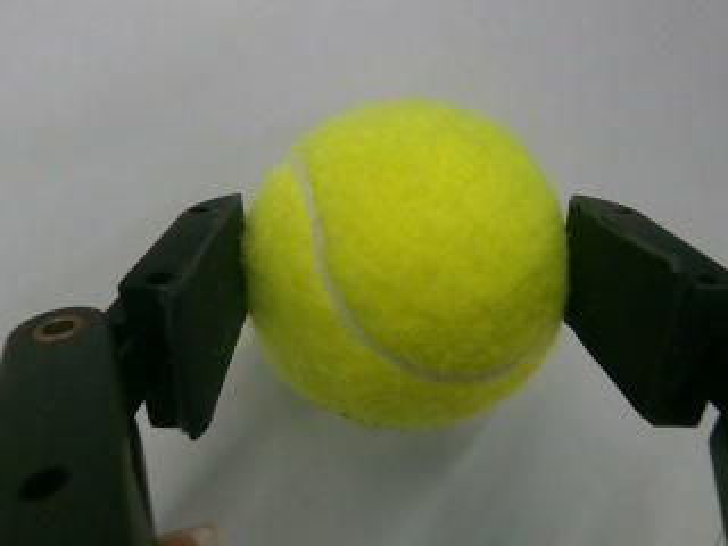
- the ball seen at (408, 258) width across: 2.6 inches
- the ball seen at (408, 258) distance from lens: 3.4 inches
